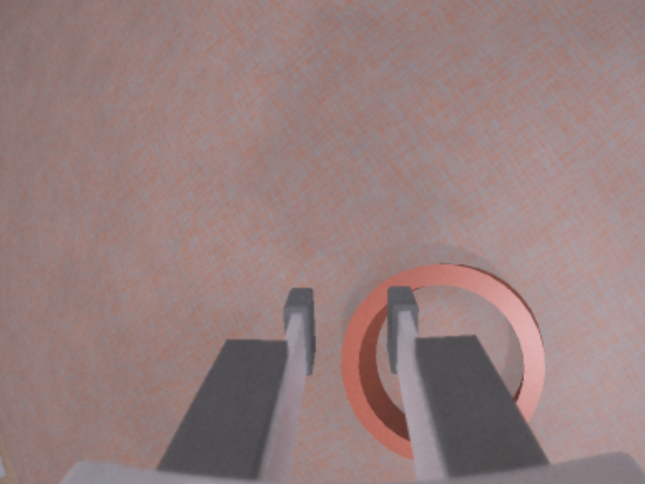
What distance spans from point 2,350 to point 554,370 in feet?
1.846

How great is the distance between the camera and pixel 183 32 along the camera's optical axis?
0.993ft

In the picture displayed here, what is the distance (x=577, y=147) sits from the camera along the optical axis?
0.181m

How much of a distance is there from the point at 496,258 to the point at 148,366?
0.815 feet

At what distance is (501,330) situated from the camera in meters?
0.195

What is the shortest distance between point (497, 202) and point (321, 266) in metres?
0.099

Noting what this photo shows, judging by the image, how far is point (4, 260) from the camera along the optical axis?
0.430m

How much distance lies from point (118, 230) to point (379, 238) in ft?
0.695

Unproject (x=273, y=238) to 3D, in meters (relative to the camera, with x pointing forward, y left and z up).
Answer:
(0.254, 0.028, 0.002)

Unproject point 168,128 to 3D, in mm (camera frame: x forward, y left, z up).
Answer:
(301, 112, 81)

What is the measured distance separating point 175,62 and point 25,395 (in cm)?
39.3

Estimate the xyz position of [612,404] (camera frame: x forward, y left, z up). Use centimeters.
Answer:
(16.7, -13.5, -7.9)

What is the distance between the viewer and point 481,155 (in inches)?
7.98

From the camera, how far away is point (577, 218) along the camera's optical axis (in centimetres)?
18.1

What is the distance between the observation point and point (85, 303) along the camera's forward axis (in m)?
0.341

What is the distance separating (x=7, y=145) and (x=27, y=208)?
0.120 m

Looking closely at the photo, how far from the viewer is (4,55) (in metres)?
0.493

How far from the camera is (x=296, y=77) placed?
253 mm
